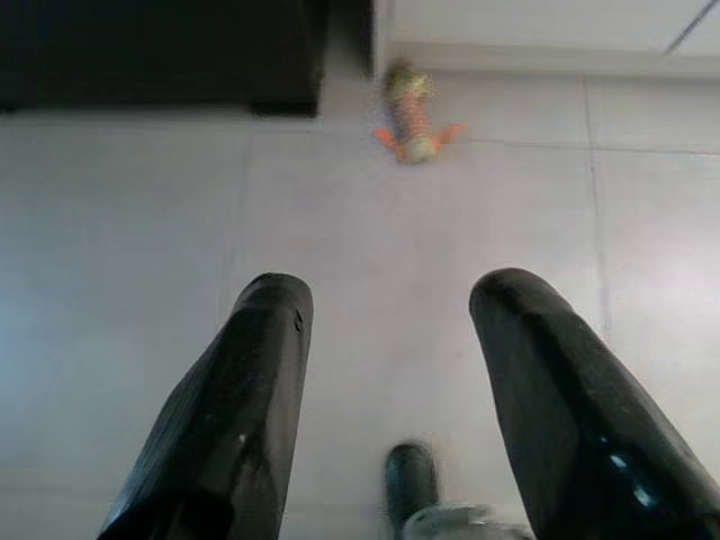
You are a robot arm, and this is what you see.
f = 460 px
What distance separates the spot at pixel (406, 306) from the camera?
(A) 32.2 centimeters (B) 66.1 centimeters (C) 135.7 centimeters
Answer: (B) 66.1 centimeters
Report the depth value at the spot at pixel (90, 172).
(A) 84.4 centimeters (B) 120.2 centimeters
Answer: (A) 84.4 centimeters
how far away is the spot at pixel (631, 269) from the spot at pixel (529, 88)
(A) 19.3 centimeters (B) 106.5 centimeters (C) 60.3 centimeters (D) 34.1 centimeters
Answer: (D) 34.1 centimeters
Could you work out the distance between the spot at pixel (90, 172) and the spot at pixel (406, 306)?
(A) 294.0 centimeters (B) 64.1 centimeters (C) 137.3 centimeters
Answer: (B) 64.1 centimeters
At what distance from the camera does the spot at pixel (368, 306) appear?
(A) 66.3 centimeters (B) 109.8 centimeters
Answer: (A) 66.3 centimeters
